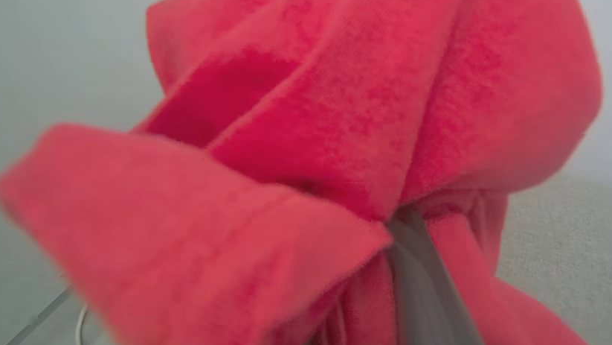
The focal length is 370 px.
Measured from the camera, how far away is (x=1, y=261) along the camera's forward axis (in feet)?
1.683

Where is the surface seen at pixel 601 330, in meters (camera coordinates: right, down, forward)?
(0.196, 0.107, 0.216)

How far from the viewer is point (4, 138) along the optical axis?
1.492ft

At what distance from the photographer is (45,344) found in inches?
24.29

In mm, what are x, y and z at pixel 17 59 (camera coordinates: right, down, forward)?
(-310, -123, 431)

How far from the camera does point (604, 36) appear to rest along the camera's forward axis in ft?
1.165

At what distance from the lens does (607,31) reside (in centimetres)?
35.1

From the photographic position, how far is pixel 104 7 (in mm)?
482

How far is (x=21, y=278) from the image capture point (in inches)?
21.48

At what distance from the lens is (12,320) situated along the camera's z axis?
0.558 m

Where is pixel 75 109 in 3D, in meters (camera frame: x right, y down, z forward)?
(-0.293, -0.081, 0.510)

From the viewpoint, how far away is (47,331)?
0.615 m
